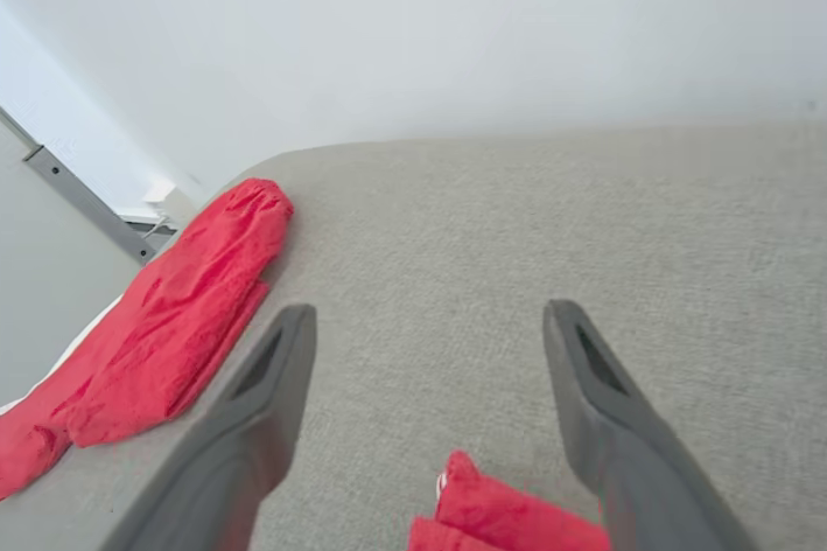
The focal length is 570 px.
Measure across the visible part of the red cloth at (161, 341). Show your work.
Physical size ≈ 27.4 cm
Edges: (10, 494), (292, 210)
Apparent size = √((292 - 10)² + (494 - 210)²) = 400 px
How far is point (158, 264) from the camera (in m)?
0.44
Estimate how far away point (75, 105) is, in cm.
105.3
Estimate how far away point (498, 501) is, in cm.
18.7
